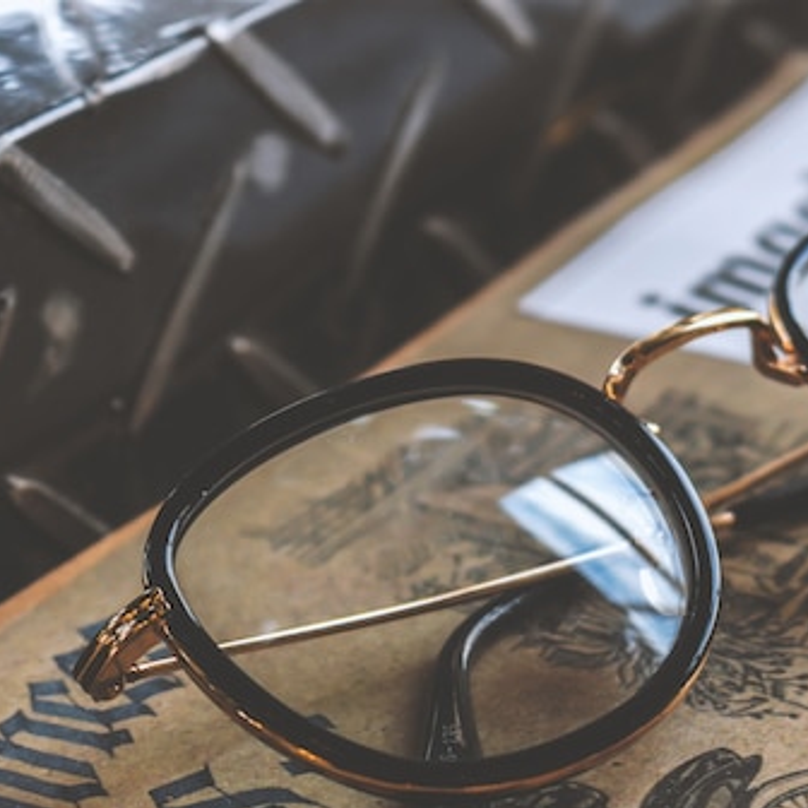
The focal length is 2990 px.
Question: Could you estimate how much farther the white paper sheet seen at (789, 198) is from the camera than the round lens rim seen at (385, 763)? Report lengths in centimetres. Round it.
Answer: About 11 cm.

Question: How far does the camera sit from pixel (304, 309)? Report lengths in centimetres. Round it.
Answer: About 35 cm.

Question: What's the camera's distance to the eyeglasses? Report lengths in centimetres. Round it.
Answer: About 29 cm.

Question: Distance of the black eyeglass frame seen at (681, 496) from the lens? Report lengths in centimetres. Round it.
Answer: About 28 cm.

Question: Estimate how far from the lens the eyeglass lens seen at (441, 544) is. Report lengths in centimetres. Round it.
Answer: About 30 cm.

Question: What depth does the camera see pixel (561, 660) at? Report lengths in centimetres. Round it.
Answer: About 28 cm.

Question: How far into the scene is pixel (597, 251), counting from the camera? Report lengths in centimetres. Round it.
Answer: About 36 cm.

